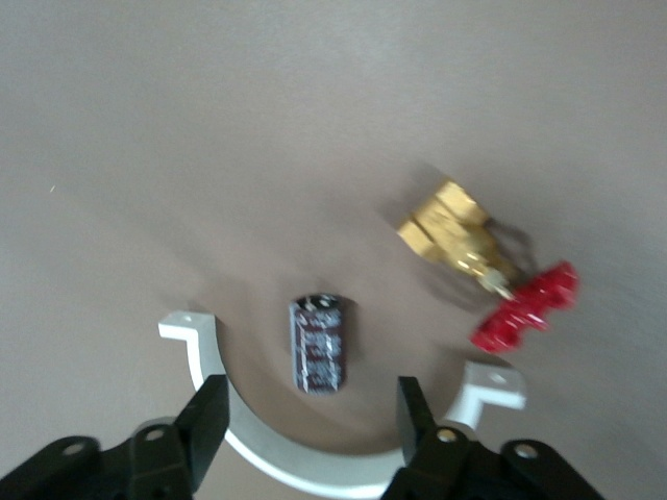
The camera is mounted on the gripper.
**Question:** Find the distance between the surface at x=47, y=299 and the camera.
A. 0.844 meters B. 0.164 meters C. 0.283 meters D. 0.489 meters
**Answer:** C

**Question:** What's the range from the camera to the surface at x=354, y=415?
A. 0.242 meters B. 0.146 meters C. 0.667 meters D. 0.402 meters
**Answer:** A

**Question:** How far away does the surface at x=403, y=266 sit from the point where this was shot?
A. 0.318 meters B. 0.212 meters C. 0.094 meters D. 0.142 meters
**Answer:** B

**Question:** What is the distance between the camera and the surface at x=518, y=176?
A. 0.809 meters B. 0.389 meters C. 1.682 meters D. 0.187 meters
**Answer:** D

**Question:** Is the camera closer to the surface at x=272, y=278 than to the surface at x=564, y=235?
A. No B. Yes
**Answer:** A

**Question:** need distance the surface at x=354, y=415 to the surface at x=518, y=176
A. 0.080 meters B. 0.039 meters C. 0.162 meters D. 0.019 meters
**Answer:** C

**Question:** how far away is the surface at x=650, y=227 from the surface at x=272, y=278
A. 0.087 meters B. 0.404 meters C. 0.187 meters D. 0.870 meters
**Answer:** C

